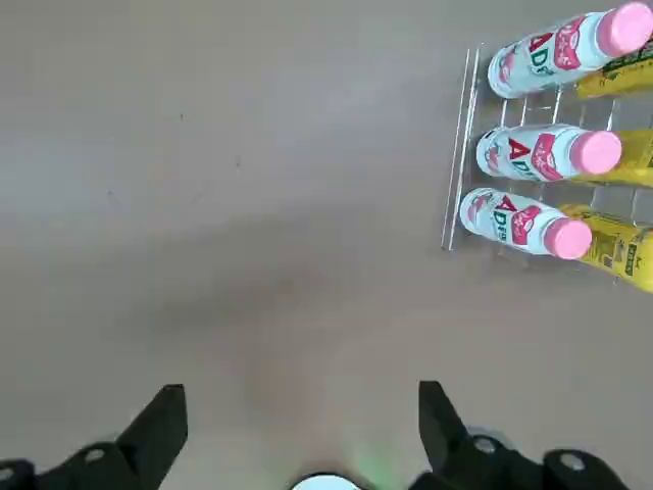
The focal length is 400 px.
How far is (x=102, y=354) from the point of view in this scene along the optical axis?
0.632m

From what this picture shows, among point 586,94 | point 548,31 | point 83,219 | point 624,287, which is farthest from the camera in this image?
point 624,287

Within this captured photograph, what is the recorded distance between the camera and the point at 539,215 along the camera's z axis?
1.343ft

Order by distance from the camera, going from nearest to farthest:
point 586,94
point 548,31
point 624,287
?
point 548,31 → point 586,94 → point 624,287

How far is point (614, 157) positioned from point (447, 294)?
31.5 centimetres

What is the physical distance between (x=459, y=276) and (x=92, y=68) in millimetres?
614

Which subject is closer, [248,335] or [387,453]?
[248,335]

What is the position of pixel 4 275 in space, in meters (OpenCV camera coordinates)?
(-0.494, 0.043, 0.599)

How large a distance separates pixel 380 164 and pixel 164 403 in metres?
0.506

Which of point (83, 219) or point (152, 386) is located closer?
point (83, 219)

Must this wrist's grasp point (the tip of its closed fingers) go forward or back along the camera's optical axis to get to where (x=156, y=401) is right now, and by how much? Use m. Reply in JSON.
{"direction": "back", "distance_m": 0.030}

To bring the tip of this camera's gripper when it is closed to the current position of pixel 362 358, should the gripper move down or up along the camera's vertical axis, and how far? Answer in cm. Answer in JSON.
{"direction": "down", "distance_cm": 13.0}

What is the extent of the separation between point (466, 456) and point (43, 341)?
0.728 meters

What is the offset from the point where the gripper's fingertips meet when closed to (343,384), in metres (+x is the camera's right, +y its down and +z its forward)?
(0.034, 0.176, 0.505)

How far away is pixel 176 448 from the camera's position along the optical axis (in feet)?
0.425

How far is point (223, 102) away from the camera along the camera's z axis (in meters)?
0.556

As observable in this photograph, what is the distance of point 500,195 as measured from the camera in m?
0.493

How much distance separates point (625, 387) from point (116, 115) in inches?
36.56

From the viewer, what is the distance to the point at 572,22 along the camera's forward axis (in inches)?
15.23

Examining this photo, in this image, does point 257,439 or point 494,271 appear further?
point 257,439

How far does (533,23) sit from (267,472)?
2.697 ft

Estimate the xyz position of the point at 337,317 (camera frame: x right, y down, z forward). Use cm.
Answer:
(1.5, 11.4, 63.4)

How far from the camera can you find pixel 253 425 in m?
0.671

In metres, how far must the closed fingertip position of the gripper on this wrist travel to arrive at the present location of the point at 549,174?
0.381

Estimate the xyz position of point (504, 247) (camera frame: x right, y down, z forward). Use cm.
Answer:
(27.7, 0.1, 61.7)

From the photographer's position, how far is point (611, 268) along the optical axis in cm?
43.8

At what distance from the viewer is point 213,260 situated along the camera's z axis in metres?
0.605
